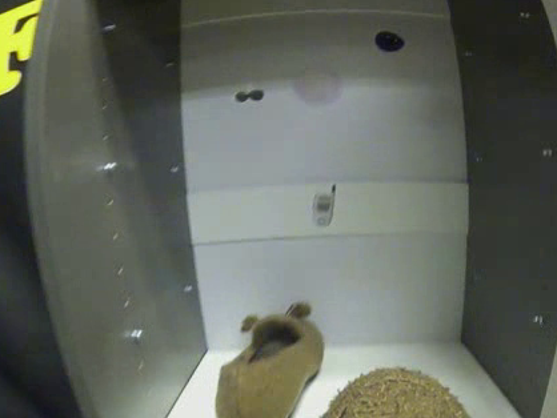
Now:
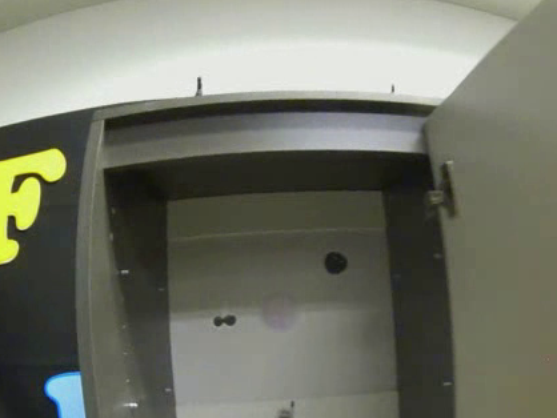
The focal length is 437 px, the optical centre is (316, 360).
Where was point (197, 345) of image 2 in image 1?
[215, 124]
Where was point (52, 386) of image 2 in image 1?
hidden
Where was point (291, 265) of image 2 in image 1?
[333, 43]
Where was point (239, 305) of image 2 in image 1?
[267, 80]
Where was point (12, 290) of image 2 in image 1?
[14, 118]
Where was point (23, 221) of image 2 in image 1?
[25, 53]
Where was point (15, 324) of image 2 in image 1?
[17, 151]
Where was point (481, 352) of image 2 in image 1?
out of view
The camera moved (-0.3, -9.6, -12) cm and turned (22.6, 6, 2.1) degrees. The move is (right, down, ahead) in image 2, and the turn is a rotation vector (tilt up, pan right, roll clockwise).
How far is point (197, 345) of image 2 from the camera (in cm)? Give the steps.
In image 1: (215, 124)
Lens distortion: too large to triangulate
Depth ≈ 64.0 cm
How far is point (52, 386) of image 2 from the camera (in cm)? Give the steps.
In image 1: hidden, so can't triangulate
Depth ≈ 79.4 cm
